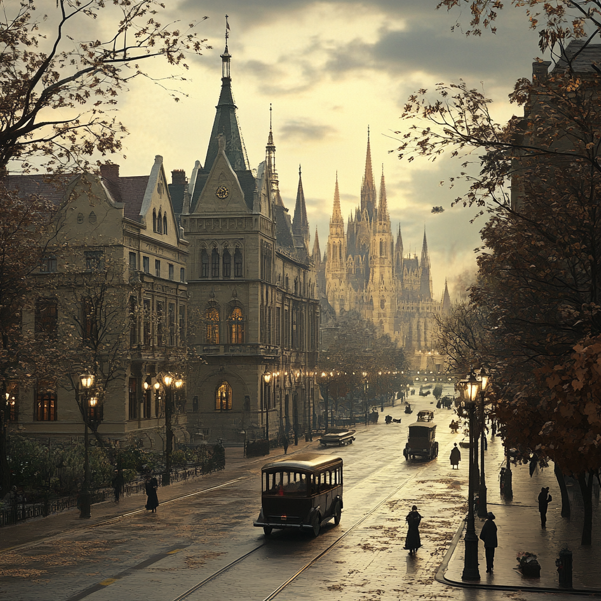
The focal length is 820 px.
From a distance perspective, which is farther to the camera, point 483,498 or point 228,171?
point 228,171

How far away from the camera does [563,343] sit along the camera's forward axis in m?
19.4

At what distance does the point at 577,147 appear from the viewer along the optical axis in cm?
1683

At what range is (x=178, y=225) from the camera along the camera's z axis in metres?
68.0

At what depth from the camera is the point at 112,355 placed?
4644 centimetres

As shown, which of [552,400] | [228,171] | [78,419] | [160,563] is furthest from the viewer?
[228,171]

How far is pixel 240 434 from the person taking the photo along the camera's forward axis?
66562mm

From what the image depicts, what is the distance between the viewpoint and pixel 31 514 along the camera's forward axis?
1209 inches

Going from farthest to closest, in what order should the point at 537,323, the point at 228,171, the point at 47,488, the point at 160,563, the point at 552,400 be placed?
the point at 228,171 → the point at 47,488 → the point at 160,563 → the point at 537,323 → the point at 552,400

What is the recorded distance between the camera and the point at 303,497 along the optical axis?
2620 cm

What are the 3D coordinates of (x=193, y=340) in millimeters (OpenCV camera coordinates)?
(-9171, 3442, 70062)

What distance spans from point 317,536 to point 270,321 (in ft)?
155

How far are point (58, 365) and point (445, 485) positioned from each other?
64.0ft

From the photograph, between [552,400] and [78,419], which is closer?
[552,400]

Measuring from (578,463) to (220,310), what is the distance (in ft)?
189

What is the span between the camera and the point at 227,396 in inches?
2729

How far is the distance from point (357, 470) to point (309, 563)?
24406mm

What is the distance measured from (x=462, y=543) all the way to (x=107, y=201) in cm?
3261

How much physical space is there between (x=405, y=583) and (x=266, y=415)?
142 feet

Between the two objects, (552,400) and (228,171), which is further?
(228,171)

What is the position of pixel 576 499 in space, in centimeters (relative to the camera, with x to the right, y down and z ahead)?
(1209, 872, 3591)

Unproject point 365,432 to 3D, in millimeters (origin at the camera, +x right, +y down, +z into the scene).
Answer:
(6301, 12858, 79500)

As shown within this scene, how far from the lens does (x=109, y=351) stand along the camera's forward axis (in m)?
47.5
